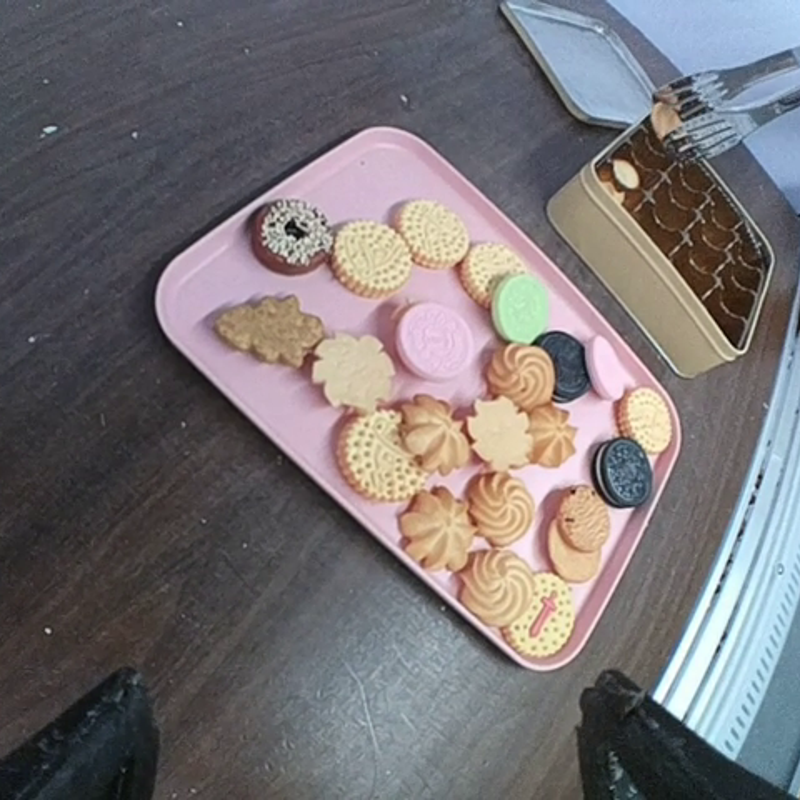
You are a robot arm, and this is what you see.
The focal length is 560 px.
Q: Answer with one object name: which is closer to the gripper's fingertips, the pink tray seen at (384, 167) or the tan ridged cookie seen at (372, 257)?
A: tan ridged cookie
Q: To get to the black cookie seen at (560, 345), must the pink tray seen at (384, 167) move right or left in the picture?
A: right
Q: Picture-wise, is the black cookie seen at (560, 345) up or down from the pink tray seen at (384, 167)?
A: down
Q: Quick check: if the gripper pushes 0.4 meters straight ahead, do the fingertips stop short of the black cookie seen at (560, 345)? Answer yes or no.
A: no
